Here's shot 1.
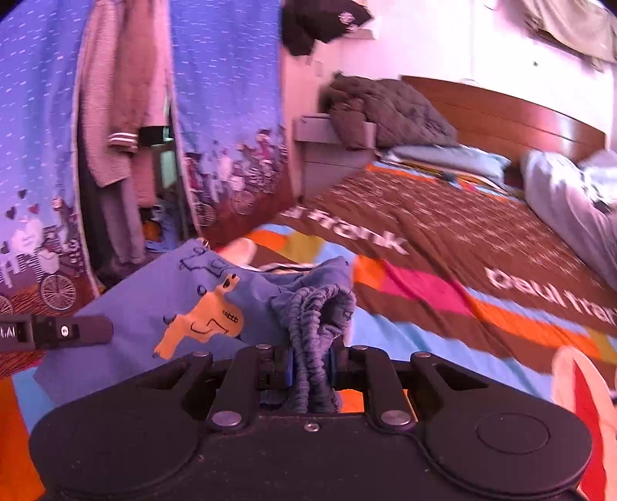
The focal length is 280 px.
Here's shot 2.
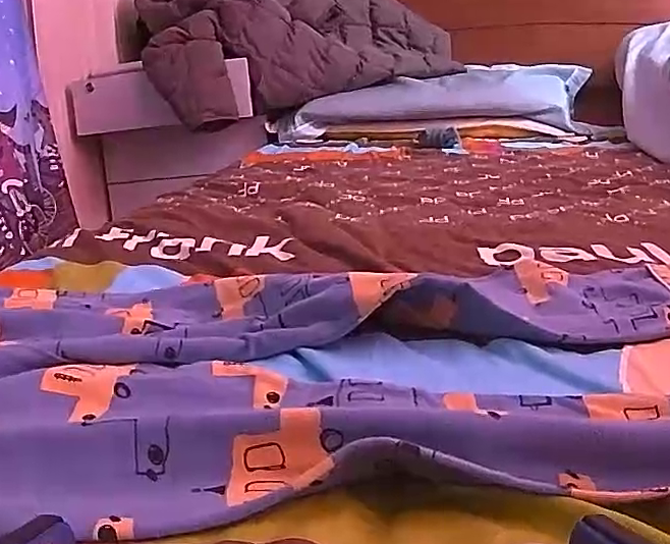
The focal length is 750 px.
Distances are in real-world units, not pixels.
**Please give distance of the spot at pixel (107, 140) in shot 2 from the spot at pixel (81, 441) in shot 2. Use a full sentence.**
The direct distance between the spot at pixel (107, 140) in shot 2 and the spot at pixel (81, 441) in shot 2 works out to 154.9 cm.

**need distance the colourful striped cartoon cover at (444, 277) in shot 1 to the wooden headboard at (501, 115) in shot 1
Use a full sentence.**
The estimated distance from the wooden headboard at (501, 115) in shot 1 to the colourful striped cartoon cover at (444, 277) in shot 1 is 151.5 cm.

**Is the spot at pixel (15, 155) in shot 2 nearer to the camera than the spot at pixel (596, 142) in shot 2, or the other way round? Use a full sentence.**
Of the two, the spot at pixel (596, 142) in shot 2 and the spot at pixel (15, 155) in shot 2, the one nearest the camera is the spot at pixel (15, 155) in shot 2.

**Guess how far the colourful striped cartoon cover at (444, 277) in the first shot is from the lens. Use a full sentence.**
The z-distance from the camera to the colourful striped cartoon cover at (444, 277) in the first shot is 45.1 cm.

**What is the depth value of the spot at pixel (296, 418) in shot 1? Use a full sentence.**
The distance between the camera and the spot at pixel (296, 418) in shot 1 comes out to 5.7 cm.

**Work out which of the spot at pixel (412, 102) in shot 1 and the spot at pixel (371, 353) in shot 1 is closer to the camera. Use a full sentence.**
When the spot at pixel (412, 102) in shot 1 and the spot at pixel (371, 353) in shot 1 are compared by distance to the camera, the closer is the spot at pixel (371, 353) in shot 1.

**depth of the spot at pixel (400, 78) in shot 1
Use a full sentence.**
The scene depth at the spot at pixel (400, 78) in shot 1 is 150.0 cm.

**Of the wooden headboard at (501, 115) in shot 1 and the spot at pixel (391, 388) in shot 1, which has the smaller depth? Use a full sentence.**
From the camera's viewpoint, the closer of the wooden headboard at (501, 115) in shot 1 and the spot at pixel (391, 388) in shot 1 is the spot at pixel (391, 388) in shot 1.

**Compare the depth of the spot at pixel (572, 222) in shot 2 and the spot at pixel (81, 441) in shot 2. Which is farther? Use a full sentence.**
From the camera's viewpoint, the farther of the spot at pixel (572, 222) in shot 2 and the spot at pixel (81, 441) in shot 2 is the spot at pixel (572, 222) in shot 2.

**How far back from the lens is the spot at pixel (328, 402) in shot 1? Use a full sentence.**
The range from the camera to the spot at pixel (328, 402) in shot 1 is 10.4 cm.

